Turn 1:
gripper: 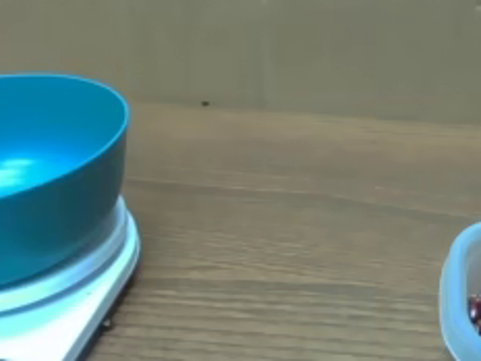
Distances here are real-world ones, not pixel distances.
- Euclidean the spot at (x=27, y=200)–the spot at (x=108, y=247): 79 millimetres
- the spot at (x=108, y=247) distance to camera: 395 millimetres
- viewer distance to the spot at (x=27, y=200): 326 millimetres
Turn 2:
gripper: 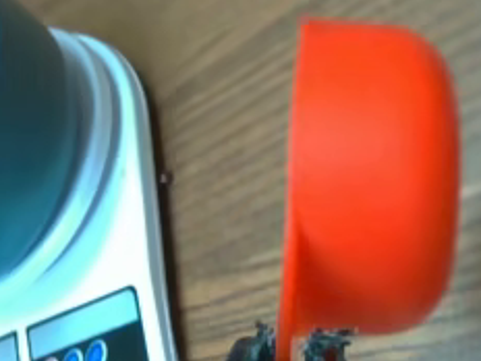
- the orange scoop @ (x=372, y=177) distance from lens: 92 millimetres
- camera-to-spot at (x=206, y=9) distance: 351 millimetres
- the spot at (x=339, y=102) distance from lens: 94 millimetres
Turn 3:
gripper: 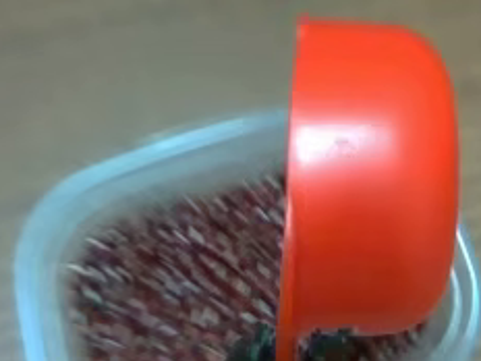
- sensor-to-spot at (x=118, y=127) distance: 337 millimetres
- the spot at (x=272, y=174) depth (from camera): 286 millimetres
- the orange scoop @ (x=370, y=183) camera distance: 92 millimetres
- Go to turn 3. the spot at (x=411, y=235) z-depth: 93 millimetres
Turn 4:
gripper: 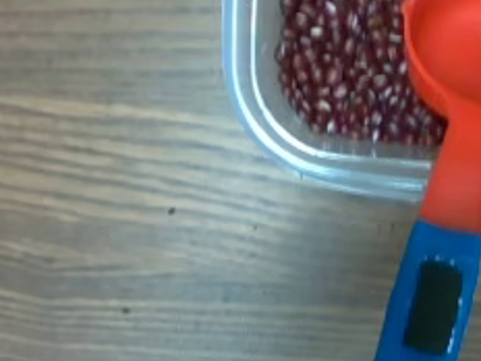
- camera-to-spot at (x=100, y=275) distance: 318 millimetres
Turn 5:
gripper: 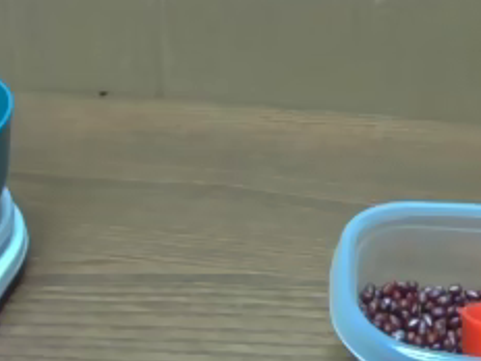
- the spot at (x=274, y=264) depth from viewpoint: 427 millimetres
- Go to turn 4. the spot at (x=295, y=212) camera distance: 296 millimetres
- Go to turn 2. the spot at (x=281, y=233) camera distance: 285 millimetres
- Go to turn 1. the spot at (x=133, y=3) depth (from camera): 641 millimetres
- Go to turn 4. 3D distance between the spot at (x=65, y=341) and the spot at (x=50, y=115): 104 millimetres
